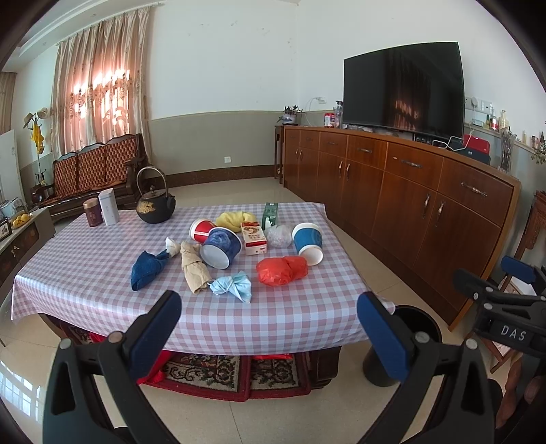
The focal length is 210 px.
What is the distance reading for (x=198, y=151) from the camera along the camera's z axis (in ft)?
8.393

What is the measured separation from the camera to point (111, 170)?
2049 millimetres

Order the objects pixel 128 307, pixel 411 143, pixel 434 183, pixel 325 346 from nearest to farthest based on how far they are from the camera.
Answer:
pixel 128 307
pixel 325 346
pixel 434 183
pixel 411 143

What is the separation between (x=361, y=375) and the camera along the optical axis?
58.2 cm

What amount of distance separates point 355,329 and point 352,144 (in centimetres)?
126.9

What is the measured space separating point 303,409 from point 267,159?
2.892 m

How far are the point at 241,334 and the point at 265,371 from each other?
0.333 metres

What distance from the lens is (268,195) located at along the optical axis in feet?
7.525

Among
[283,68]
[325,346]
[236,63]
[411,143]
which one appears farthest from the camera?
[283,68]

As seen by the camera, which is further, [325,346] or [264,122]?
[264,122]

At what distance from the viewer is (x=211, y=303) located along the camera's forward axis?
357 millimetres

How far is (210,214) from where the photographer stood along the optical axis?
0.714 meters

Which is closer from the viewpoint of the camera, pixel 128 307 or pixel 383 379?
pixel 128 307

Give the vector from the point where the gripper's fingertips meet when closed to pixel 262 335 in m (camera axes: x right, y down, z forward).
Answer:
(-0.007, 0.147, 0.207)

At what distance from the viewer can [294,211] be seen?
0.722 metres

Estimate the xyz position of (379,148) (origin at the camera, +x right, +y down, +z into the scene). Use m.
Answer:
(0.671, -0.503, 1.035)

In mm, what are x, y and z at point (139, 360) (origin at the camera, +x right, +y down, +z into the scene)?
(-52, 52, 62)

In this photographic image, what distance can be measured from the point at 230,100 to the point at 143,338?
9.711ft

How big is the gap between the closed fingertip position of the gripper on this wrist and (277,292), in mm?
264

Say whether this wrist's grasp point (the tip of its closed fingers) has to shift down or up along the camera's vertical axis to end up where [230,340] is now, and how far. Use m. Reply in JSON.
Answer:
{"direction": "down", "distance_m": 0.161}

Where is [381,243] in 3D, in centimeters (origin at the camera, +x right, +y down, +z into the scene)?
(72.2, 6.6, 116.8)

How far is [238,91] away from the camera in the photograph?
7.635 feet

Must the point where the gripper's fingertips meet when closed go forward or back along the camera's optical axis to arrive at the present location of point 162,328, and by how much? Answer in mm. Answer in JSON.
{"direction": "back", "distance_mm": 45}

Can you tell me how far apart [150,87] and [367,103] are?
2.583 metres

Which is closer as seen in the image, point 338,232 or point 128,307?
point 128,307

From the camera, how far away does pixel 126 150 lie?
6.783 feet

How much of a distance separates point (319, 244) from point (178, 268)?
322mm
